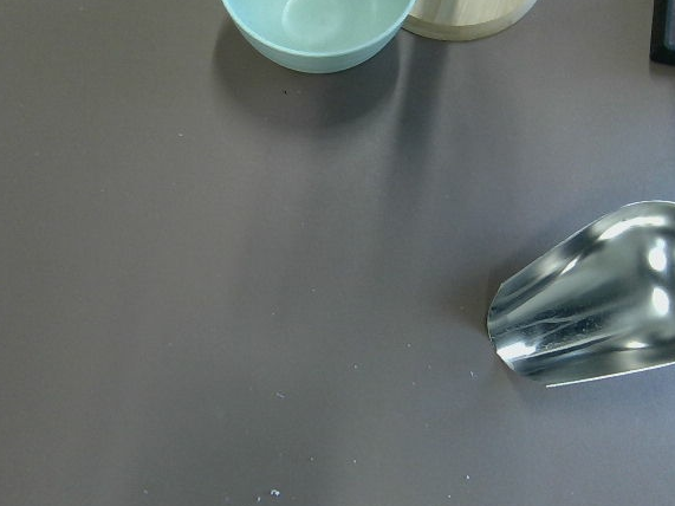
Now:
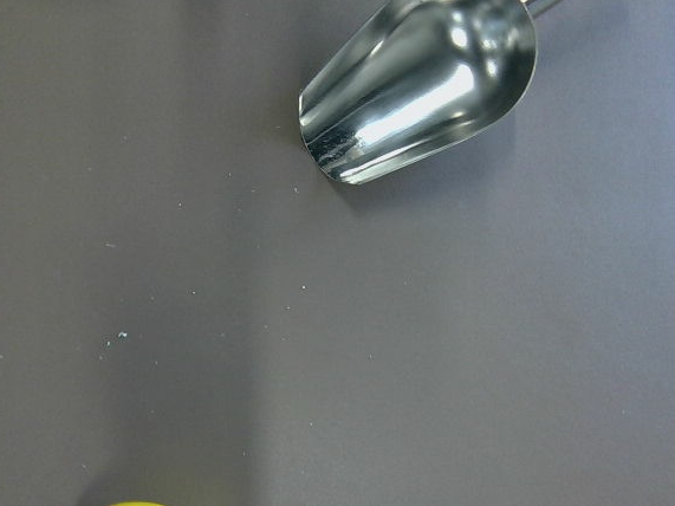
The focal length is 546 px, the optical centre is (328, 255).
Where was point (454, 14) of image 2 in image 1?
[654, 239]
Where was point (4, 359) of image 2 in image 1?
[149, 496]
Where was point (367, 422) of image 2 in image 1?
out of view
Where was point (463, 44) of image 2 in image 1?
[661, 268]
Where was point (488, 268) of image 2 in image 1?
[658, 493]
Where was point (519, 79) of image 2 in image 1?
out of view
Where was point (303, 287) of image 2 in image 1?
[466, 477]
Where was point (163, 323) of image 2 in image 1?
[319, 488]
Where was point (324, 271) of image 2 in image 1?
[490, 464]
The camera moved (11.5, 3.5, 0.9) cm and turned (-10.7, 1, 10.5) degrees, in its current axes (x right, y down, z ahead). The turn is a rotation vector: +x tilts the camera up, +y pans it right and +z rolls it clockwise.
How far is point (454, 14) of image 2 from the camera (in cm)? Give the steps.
In image 1: (654, 239)
Lens distortion: small
Without the rotation = (654, 239) rotated by (10.7, -1, -10.5) degrees = (634, 76)
Shift in x = 634 - 454 = 180 px
Pixels from centre = 634 - 328 = 306 px
Depth = (focal length * move right - pixels from centre * move ahead) / shift = (546 * 11.5 - 306 * 0.9) / 180 = (6279 - 275.4) / 180 = 6003.6 / 180 = 33.4 cm
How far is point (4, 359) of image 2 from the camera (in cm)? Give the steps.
In image 1: (149, 496)
Lens distortion: small
Without the rotation = (149, 496) rotated by (10.7, -1, -10.5) degrees = (186, 411)
Shift in x = 186 - 4 = 182 px
Pixels from centre = 186 - 328 = -142 px
Depth = (focal length * move right - pixels from centre * move ahead) / shift = (546 * 11.5 - (-142) * 0.9) / 182 = (6279 - (-127.8)) / 182 = 6406.8 / 182 = 35.2 cm
